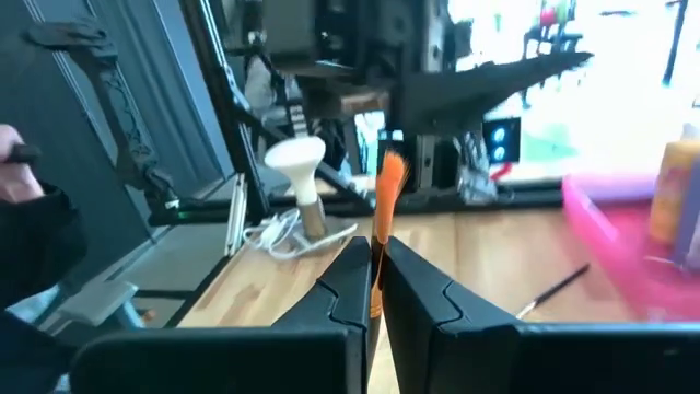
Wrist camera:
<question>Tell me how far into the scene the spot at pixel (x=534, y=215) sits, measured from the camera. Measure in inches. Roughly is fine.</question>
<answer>I'd estimate 22 inches.</answer>
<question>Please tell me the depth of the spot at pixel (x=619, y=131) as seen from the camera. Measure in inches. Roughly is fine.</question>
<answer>Roughly 104 inches.</answer>
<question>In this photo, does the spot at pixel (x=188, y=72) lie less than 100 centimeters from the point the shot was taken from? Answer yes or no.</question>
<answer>No</answer>
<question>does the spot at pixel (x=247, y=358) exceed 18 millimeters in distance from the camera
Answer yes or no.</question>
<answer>Yes</answer>
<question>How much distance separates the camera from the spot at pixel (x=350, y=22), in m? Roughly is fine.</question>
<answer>Roughly 0.19 meters from the viewpoint.</answer>
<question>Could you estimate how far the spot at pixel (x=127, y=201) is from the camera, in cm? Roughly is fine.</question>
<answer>Approximately 246 centimeters.</answer>
